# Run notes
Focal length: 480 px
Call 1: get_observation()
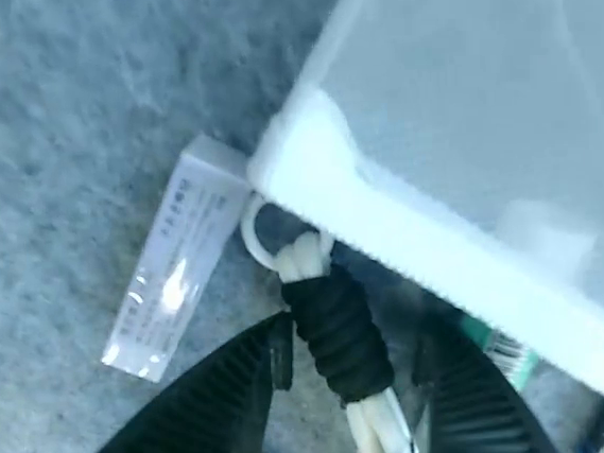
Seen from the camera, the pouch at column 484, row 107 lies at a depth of 10 cm.
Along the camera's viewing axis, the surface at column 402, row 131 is 10 cm out.
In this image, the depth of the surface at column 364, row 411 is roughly 11 cm.
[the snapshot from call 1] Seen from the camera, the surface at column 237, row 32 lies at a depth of 10 cm.
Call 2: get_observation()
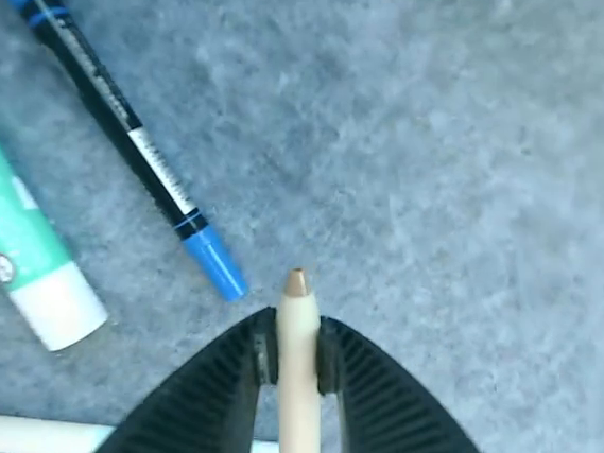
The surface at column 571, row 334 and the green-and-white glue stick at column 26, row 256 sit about 18 cm from each other.
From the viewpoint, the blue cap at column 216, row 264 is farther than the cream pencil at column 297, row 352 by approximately 3 cm.
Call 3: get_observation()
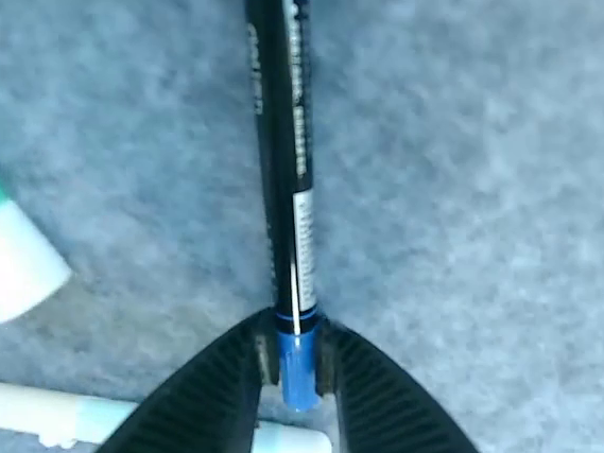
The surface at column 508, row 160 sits 9 cm from the camera.
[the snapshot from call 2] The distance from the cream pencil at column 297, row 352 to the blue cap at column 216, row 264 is 4 cm.
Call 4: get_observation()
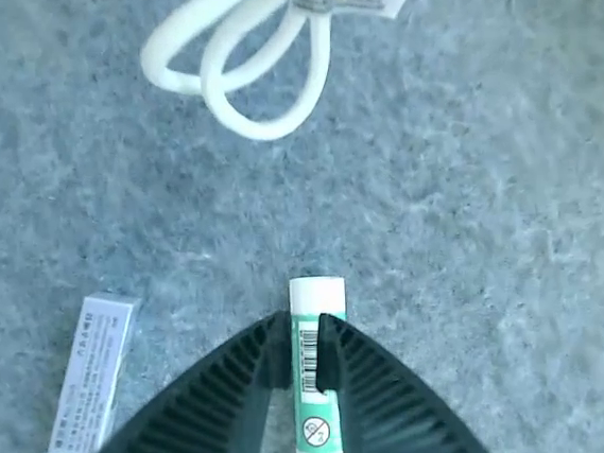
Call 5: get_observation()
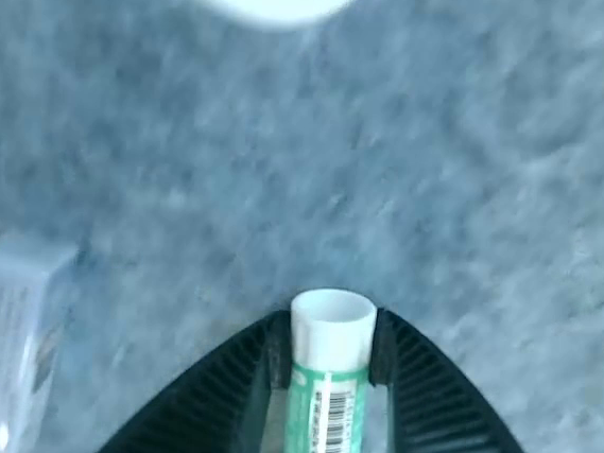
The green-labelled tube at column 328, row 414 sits 11 cm from the camera.
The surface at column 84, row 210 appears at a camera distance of 11 cm.
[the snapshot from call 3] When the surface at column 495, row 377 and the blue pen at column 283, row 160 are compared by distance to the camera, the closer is the blue pen at column 283, row 160.
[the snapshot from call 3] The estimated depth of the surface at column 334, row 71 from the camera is 9 cm.
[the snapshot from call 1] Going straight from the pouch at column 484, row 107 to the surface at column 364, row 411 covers 7 cm.
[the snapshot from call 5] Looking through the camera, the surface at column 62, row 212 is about 11 cm away.
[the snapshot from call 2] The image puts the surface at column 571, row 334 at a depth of 17 cm.
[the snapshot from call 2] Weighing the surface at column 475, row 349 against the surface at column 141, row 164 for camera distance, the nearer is the surface at column 141, row 164.
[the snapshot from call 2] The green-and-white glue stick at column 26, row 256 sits 14 cm from the camera.
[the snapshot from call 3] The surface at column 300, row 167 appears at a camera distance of 9 cm.
